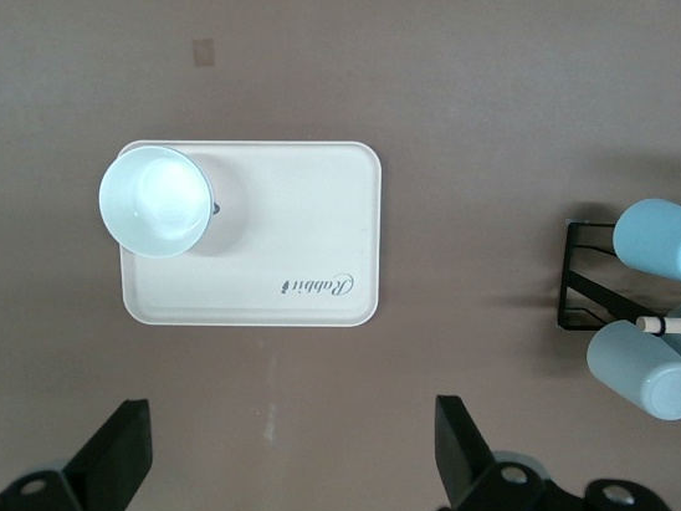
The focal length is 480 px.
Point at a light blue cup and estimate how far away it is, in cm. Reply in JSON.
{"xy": [662, 238], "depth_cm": 43.0}
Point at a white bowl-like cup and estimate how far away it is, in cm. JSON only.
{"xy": [154, 193], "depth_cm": 54.9}
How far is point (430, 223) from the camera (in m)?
0.572
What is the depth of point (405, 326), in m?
0.592
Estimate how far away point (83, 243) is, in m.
0.577
